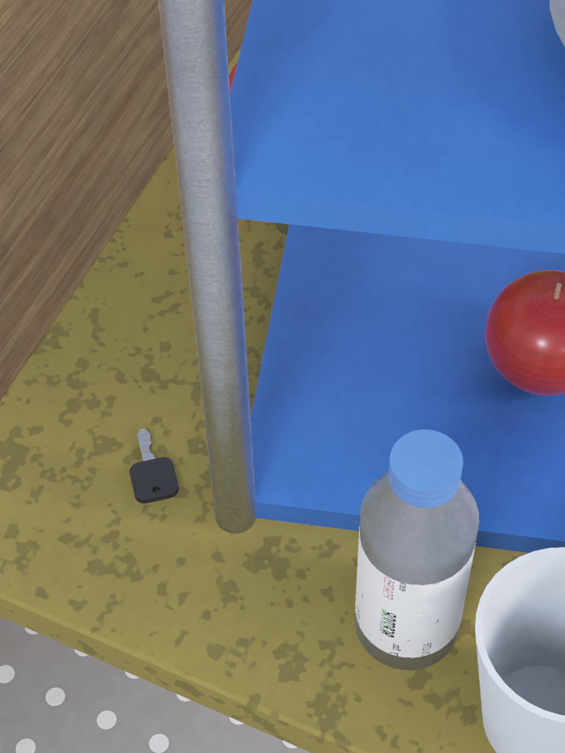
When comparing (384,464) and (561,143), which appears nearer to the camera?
(561,143)

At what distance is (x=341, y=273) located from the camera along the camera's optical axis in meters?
0.84

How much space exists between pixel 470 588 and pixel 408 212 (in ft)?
0.84

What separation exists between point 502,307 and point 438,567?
0.18 metres

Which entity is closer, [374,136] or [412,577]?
[374,136]

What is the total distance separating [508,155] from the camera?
57.1 cm

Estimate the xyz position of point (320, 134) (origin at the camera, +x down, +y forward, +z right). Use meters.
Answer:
(-0.094, 0.579, 0.015)

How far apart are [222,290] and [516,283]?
0.22 meters

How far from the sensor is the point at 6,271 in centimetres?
135.4

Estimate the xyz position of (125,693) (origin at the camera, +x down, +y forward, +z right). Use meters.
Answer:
(0.325, 1.530, -0.161)

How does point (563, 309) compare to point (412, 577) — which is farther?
point (563, 309)

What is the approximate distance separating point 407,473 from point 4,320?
0.84 m

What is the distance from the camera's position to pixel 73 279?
149.6cm

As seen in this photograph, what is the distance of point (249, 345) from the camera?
835 mm

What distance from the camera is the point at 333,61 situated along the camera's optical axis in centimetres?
60.2

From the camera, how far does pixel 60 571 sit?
29.83 inches

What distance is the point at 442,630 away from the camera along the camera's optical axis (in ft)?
2.28
